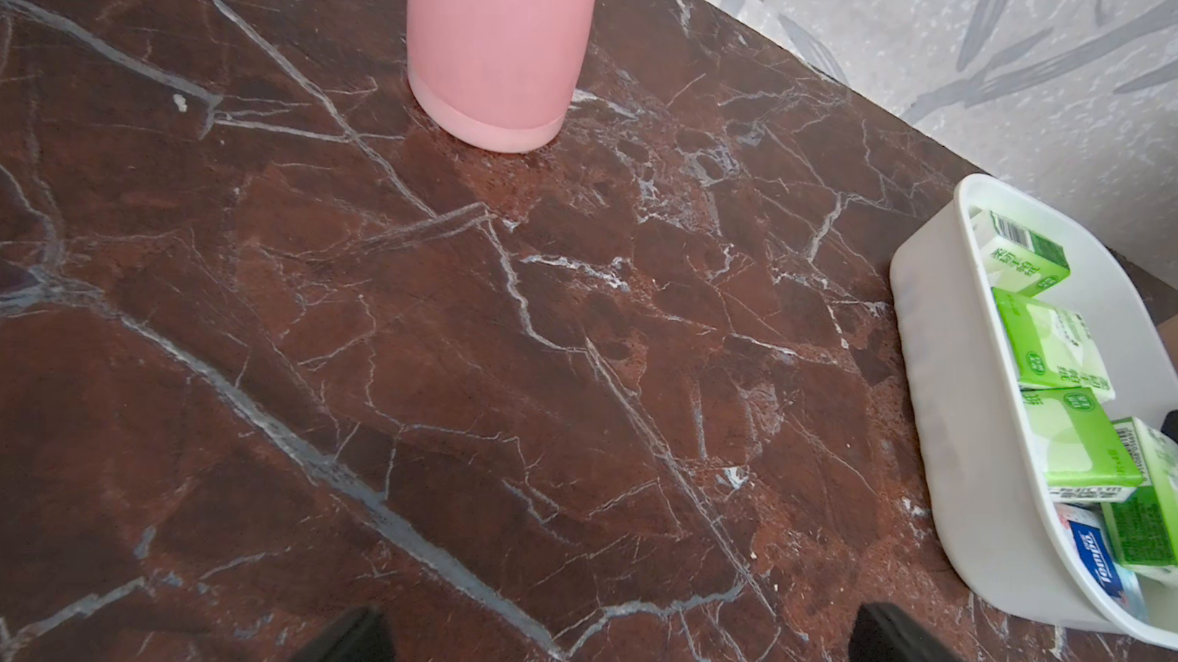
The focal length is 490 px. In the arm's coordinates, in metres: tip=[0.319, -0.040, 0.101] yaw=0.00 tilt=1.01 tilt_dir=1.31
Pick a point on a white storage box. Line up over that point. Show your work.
White storage box: pixel (1006, 545)
Spot straight below the gripper: (519, 631)
Error right in the picture ≈ 0.207 m
Error up in the picture ≈ 0.032 m
Picture right, in the arm's axes = (cos(yaw), sin(yaw)) = (cos(0.00), sin(0.00)) = (1.000, 0.000)
Picture up, in the arm's axes = (-sin(yaw), cos(yaw)) = (0.000, 1.000)
Move = error right × picture right + error up × picture up = 0.207 × (1.000, 0.000) + 0.032 × (0.000, 1.000) = (0.207, 0.032) m
New position = tip + move = (0.319, -0.040) + (0.207, 0.032) = (0.526, -0.008) m
Length of the move = √(0.207² + 0.032²) = 0.209 m
Already lined up (within 0.02 m)? 0.209 ≥ 0.02, so no
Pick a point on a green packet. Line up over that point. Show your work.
Green packet: pixel (1087, 467)
Spot straight below the gripper: (519, 631)
Error right in the picture ≈ 0.267 m
Error up in the picture ≈ 0.068 m
Picture right, in the arm's axes = (cos(yaw), sin(yaw)) = (cos(0.00), sin(0.00)) = (1.000, 0.000)
Picture up, in the arm's axes = (-sin(yaw), cos(yaw)) = (0.000, 1.000)
Move = error right × picture right + error up × picture up = 0.267 × (1.000, 0.000) + 0.068 × (0.000, 1.000) = (0.267, 0.068) m
New position = tip + move = (0.319, -0.040) + (0.267, 0.068) = (0.586, 0.028) m
Length of the move = √(0.267² + 0.068²) = 0.276 m
Already lined up (within 0.02 m)? 0.276 ≥ 0.02, so no
